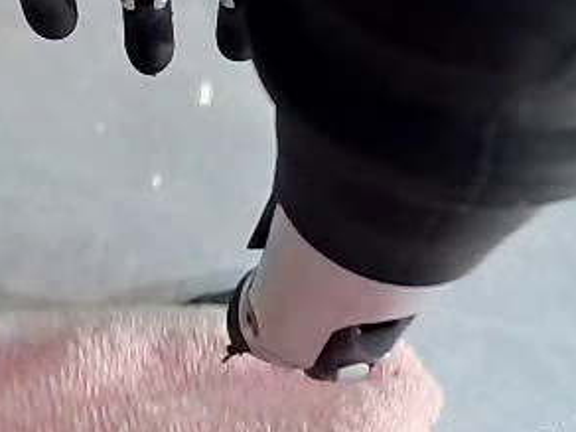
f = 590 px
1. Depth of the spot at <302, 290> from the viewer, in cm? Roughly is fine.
Looks like 10 centimetres.
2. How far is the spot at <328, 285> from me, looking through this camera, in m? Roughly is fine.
Estimated at 0.09 metres.
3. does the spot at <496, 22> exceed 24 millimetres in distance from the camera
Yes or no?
yes
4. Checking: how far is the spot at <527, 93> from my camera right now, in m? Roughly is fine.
Maybe 0.06 metres.
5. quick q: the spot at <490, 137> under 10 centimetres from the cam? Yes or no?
yes
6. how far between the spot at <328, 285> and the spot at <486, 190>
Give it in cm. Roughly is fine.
~3 centimetres
